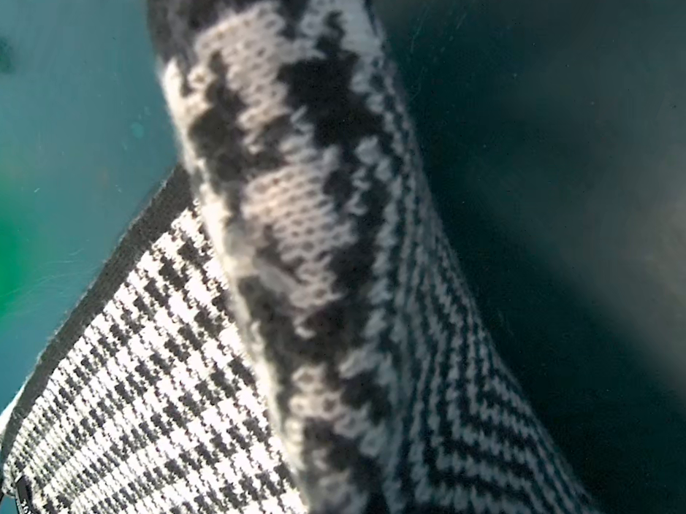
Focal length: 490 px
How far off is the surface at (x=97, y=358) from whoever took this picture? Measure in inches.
10.2 inches
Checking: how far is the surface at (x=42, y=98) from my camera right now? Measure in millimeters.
258 millimeters
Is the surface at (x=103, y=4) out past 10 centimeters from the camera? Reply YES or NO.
YES
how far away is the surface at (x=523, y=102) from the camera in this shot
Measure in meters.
0.141 meters
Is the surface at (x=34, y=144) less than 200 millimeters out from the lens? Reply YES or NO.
NO
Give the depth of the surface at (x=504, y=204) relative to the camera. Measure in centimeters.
15.5 centimeters
